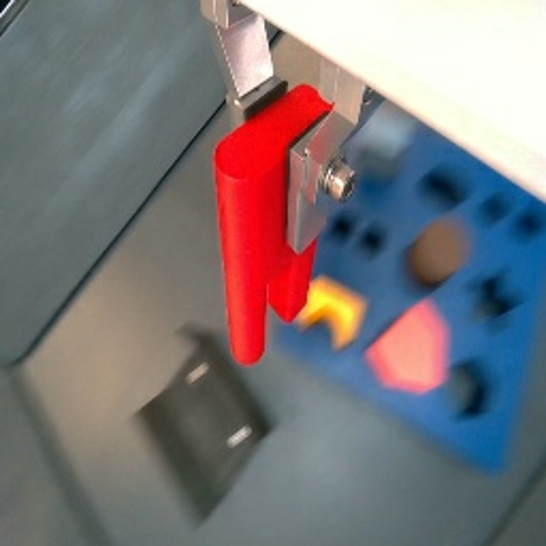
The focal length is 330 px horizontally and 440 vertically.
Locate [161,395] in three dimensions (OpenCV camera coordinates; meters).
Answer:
(-0.129, 0.113, 0.406)

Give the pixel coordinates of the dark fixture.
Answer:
[203, 423]

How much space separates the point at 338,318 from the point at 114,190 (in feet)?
1.061

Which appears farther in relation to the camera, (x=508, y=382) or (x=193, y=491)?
(x=193, y=491)

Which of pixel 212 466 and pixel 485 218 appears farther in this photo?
pixel 212 466

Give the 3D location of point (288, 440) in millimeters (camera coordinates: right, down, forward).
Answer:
(25, 144, 381)

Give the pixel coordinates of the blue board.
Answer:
[444,320]

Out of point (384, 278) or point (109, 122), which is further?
point (109, 122)

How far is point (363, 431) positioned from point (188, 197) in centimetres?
31.3

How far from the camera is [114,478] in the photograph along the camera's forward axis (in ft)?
1.342

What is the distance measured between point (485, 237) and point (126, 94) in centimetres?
43.4

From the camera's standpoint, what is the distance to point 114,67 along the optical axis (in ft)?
1.347

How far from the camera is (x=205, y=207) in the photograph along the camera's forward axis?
0.448m

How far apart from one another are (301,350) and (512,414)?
0.199 meters

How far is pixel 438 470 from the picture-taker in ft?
1.148

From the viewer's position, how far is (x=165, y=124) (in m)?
0.446

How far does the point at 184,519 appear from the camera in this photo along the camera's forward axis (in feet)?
1.268

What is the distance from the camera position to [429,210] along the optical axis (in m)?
0.348

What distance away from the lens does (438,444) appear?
13.94 inches
